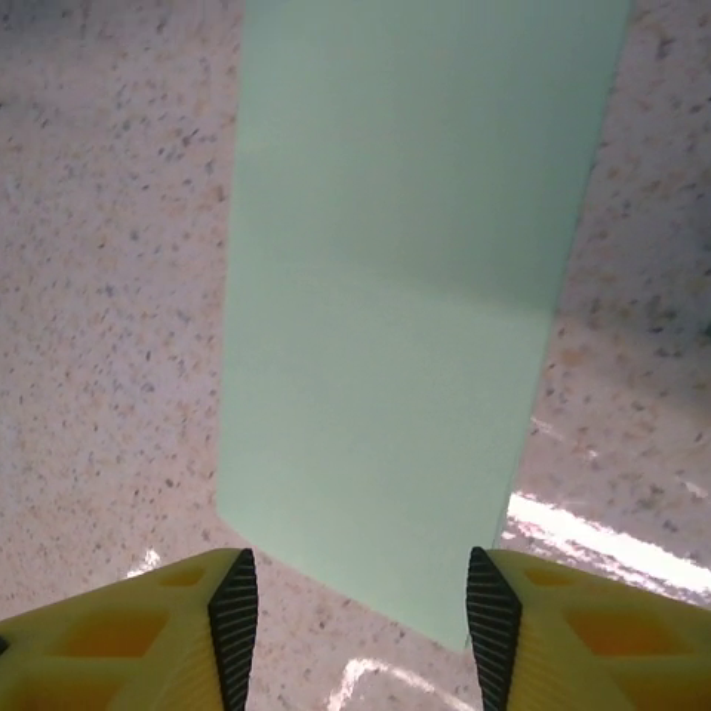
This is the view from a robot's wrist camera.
State the distance between the gripper fingertips and the paper at (x=406, y=282). Answer: approx 7.4 centimetres
